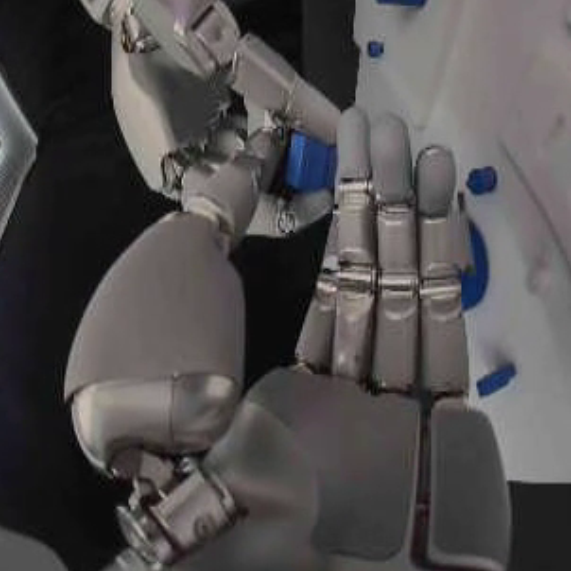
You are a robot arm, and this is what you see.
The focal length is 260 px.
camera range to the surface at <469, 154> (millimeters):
139
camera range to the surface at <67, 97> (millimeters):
994
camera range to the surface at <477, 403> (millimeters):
175
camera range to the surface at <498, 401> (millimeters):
152
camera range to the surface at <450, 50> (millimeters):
121
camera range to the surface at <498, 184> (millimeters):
121
